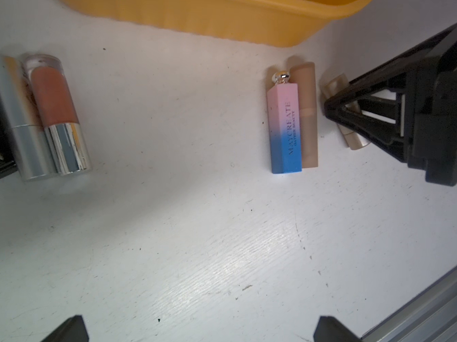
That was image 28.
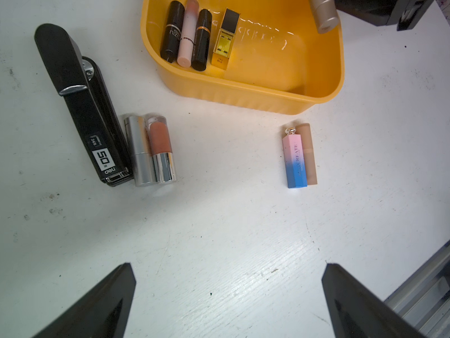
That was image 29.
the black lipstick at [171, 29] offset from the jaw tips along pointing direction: 0.227 metres
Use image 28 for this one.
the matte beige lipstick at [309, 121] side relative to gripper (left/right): Right
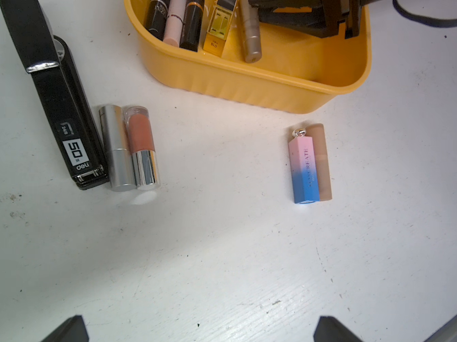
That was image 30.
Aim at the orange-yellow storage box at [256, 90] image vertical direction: Up
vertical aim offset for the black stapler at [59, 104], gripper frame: Up 0.069 metres
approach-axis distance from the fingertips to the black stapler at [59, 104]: 0.134 metres
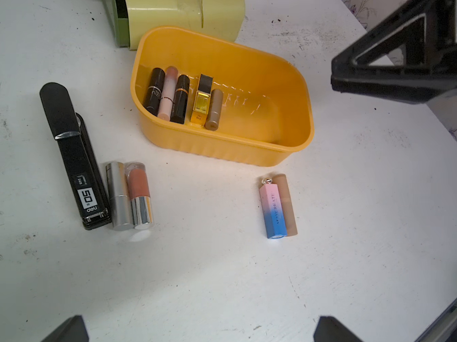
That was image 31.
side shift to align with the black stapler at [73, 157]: Left 0.140 metres
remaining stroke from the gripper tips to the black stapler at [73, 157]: 0.169 metres
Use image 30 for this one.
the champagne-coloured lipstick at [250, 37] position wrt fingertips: Right 0.047 metres, up 0.124 metres, forward 0.245 metres
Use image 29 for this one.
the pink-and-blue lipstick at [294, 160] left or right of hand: Right
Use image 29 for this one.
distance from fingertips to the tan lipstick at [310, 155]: 0.211 metres
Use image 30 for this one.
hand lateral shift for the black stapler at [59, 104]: Left 0.119 metres
